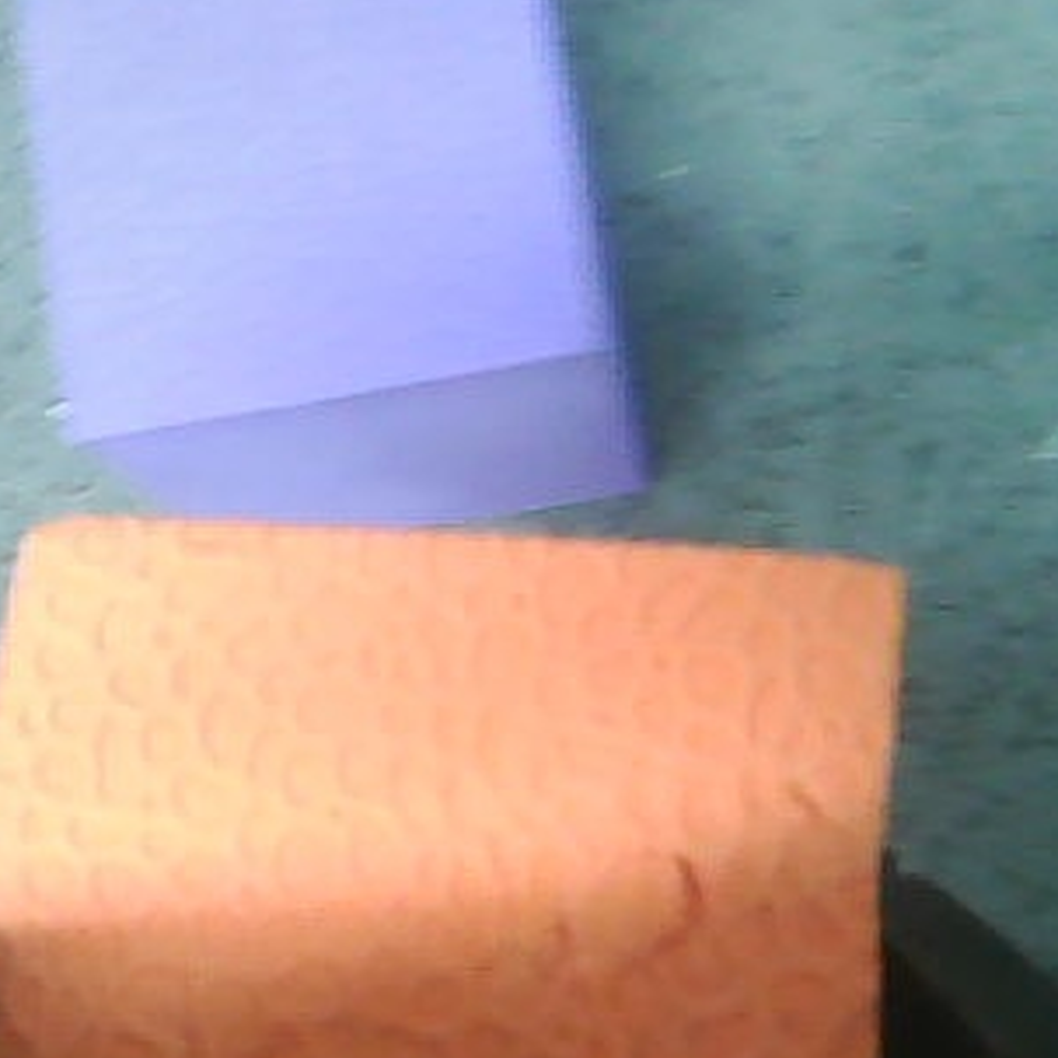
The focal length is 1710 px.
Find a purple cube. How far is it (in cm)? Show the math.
Position in the image: (319, 221)
Opposite edges: (46, 272), (584, 165)
Apparent size = sqrt((584 - 46)**2 + (272 - 165)**2) = 549 px
Real size ~ 6.2 cm
Depth = focal length * real size / apparent size = 1710 * 6.2 / 549 = 19.3 cm
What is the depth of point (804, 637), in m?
0.105
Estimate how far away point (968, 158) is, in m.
0.236
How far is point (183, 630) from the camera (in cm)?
11.1
